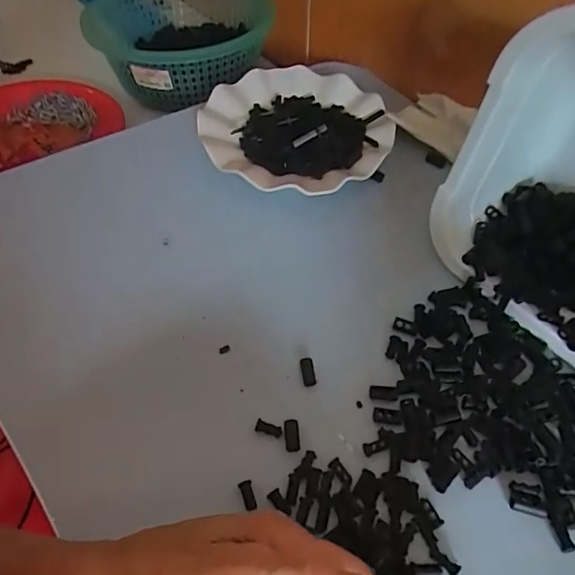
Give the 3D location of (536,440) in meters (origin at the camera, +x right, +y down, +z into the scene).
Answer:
(0.152, 0.094, 0.296)

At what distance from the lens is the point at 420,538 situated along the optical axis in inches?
10.52

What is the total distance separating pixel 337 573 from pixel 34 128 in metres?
0.643

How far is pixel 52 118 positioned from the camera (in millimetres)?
637

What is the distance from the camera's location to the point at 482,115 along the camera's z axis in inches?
12.37

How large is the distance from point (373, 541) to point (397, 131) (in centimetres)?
35.1

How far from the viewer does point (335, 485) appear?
0.284m

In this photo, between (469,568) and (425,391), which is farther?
(425,391)

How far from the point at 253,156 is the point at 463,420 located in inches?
11.41

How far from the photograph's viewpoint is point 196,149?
17.84 inches

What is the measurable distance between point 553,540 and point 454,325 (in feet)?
0.466

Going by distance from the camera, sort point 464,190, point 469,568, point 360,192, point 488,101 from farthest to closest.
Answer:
1. point 360,192
2. point 464,190
3. point 488,101
4. point 469,568

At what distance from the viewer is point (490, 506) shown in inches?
10.88

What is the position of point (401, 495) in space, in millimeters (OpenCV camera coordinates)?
(66, 120, 280)

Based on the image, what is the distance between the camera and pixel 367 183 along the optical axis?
16.61 inches

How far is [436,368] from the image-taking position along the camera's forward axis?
0.328 meters

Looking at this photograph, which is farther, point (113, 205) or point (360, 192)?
point (113, 205)

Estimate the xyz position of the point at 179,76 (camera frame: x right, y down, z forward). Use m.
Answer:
(-0.130, -0.252, 0.579)

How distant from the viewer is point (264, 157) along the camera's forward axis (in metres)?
0.447

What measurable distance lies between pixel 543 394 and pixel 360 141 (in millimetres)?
268

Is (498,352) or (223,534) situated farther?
(498,352)

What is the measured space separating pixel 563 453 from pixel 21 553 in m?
0.303

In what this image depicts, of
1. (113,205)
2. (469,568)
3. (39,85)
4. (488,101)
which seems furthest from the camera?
(39,85)
